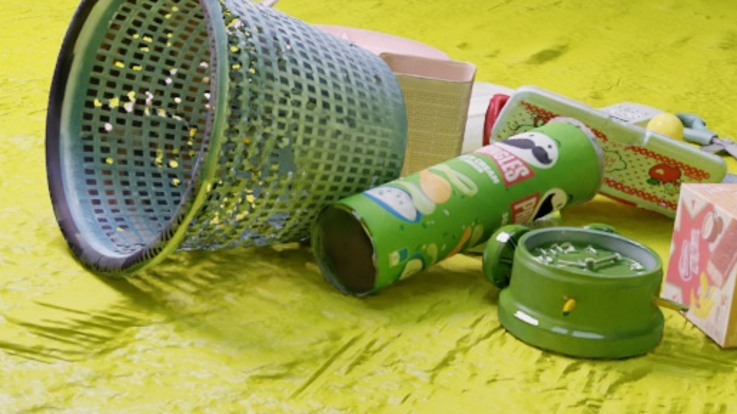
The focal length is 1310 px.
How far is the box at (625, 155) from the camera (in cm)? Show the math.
Edge pixels: (505, 101), (717, 183)
Physical size ≈ 20.0 cm
Size in the image = √((717 − 505)² + (183 − 101)²) = 227 px
Depth = focal length × physical size ÷ size in the image = 1310 × 20.0 ÷ 227 = 115.4 cm
